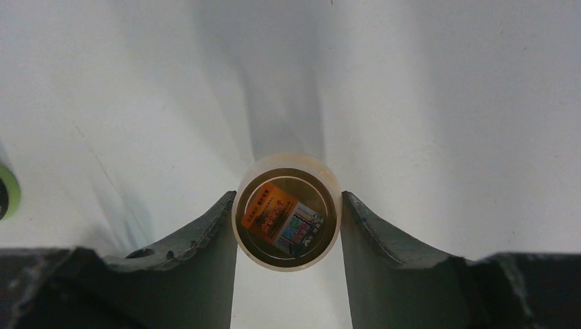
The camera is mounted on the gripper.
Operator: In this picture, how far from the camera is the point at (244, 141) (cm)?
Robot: 21.2 cm from the camera.
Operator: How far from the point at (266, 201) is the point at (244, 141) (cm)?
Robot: Close to 10.1 cm.
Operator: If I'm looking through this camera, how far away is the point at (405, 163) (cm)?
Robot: It's 20.8 cm away.
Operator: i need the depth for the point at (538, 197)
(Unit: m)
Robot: Looks like 0.206 m.
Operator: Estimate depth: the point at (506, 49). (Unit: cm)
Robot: Maybe 19.0 cm.
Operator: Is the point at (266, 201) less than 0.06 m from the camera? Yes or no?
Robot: no
